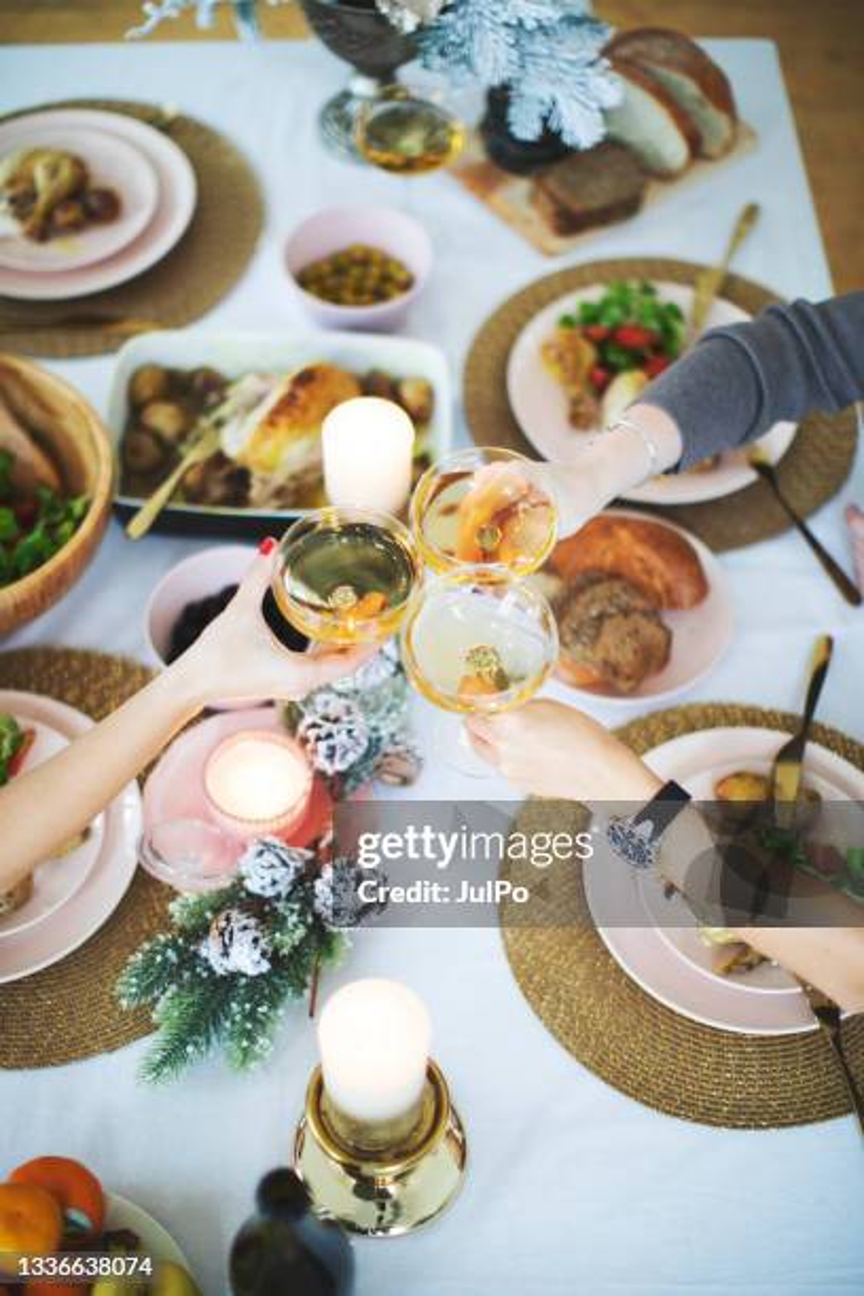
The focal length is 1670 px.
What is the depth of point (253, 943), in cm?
115.8
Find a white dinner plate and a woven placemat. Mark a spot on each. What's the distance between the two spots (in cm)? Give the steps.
White dinner plate: at (566, 439), depth ≈ 152.8 cm
Woven placemat: at (710, 517), depth ≈ 148.0 cm
Difference in the image plane ≈ 14.5 cm
Depth difference = 152.8 − 148.0 = 4.8 cm
Distance = √(difference in the image plane² + depth difference²) = √(14.5² + 4.8²) = 15.3 cm
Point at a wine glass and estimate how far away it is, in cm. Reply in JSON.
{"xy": [477, 651], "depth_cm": 123.3}
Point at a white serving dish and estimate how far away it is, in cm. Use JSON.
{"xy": [272, 358], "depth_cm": 150.4}
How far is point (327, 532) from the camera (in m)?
1.256
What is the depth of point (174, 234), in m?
1.619
